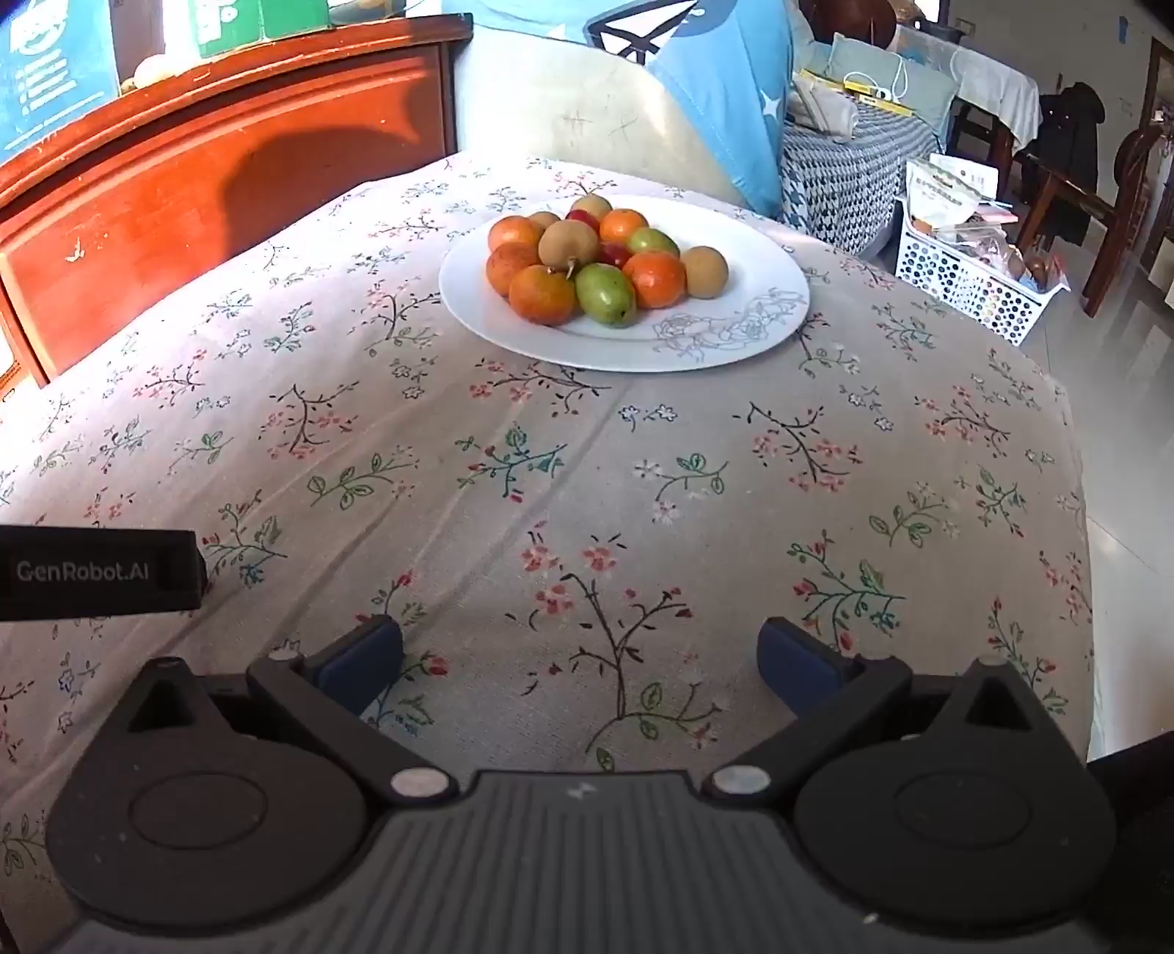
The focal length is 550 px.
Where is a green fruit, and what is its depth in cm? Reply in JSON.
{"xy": [605, 293], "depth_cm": 24.3}
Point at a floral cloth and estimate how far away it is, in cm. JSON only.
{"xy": [580, 548], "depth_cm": 18.0}
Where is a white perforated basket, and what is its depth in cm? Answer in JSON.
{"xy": [952, 276], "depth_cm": 92.6}
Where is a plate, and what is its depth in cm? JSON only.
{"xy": [764, 303], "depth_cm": 27.7}
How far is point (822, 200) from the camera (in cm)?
53.2
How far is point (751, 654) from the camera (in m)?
0.153
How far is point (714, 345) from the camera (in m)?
0.246
